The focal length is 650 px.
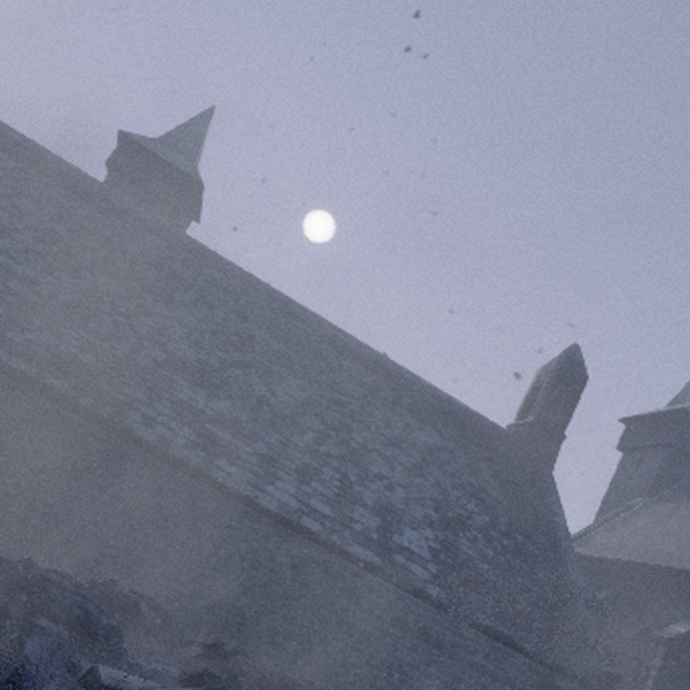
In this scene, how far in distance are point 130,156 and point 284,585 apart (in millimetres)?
25206

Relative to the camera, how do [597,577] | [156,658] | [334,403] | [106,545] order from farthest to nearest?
[597,577], [334,403], [106,545], [156,658]

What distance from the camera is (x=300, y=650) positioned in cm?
1230

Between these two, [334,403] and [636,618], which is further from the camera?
[636,618]

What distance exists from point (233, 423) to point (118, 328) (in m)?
3.36

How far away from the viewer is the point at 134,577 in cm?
1200

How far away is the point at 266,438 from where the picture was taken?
1439 cm

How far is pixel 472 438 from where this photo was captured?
1954 cm

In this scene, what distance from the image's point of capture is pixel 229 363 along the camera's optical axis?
16011 mm

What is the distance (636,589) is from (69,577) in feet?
59.8

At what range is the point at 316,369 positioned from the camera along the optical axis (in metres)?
18.0

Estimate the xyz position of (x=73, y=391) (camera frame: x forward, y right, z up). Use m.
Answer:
(12.55, -5.07, -0.95)

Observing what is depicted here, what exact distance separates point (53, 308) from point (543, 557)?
13.1m

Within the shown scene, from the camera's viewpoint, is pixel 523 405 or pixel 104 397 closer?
pixel 104 397

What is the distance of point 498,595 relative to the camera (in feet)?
44.4

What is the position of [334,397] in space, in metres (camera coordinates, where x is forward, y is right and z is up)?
(17.26, -0.23, -1.48)

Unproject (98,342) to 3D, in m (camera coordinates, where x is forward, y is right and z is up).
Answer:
(14.10, -5.15, -0.04)

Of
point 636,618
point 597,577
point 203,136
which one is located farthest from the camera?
point 203,136

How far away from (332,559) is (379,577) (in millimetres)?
1063

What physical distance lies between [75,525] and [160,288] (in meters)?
7.10

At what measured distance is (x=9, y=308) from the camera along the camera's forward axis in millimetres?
13553

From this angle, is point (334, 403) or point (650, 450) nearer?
point (334, 403)

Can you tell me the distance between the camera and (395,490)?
15298mm
